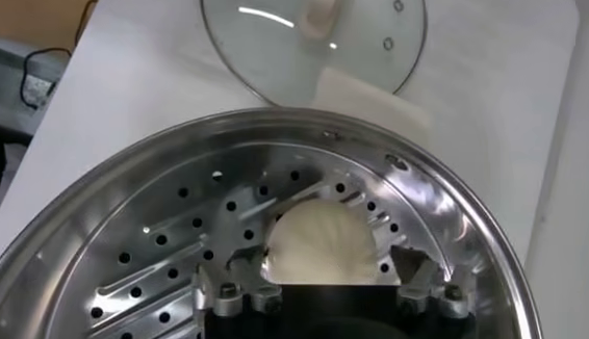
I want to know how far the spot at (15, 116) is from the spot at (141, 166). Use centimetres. 83.2 cm
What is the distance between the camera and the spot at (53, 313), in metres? 0.197 m
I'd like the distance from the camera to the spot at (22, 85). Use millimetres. 861 mm
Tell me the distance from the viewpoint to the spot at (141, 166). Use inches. 8.4 in
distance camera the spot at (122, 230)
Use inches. 8.5 in
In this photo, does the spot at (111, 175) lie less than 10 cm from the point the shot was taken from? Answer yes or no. no
